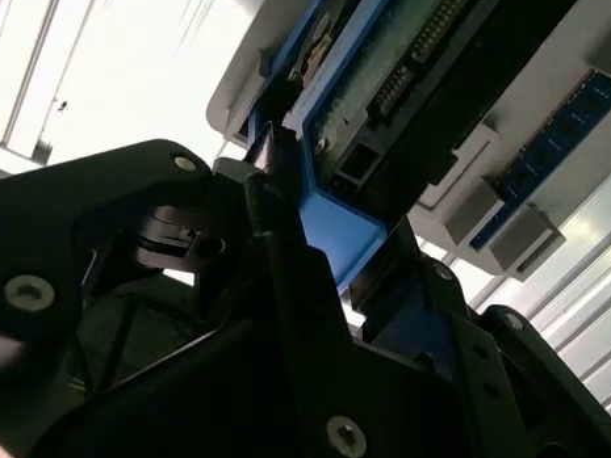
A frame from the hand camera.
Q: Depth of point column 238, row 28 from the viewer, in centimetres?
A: 24.8 centimetres.
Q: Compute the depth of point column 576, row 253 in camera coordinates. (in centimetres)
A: Maybe 33.3 centimetres.
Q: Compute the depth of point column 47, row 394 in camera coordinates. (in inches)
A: Point column 47, row 394 sits about 2.5 inches away.
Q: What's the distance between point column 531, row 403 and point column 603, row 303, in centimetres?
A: 29.7 centimetres or so.
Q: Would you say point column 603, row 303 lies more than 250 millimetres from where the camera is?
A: Yes
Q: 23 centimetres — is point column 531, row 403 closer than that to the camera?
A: Yes
